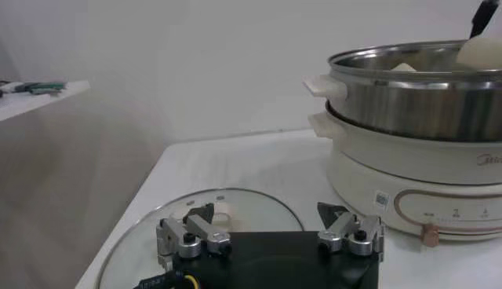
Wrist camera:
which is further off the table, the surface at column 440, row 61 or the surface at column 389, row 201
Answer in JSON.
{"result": "surface at column 440, row 61"}

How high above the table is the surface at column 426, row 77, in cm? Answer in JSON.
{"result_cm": 21.2}

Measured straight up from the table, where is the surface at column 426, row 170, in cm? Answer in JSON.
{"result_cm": 11.1}

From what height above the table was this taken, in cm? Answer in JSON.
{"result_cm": 27.7}

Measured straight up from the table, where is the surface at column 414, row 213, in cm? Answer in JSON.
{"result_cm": 5.1}

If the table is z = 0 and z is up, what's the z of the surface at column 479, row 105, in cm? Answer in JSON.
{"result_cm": 18.6}

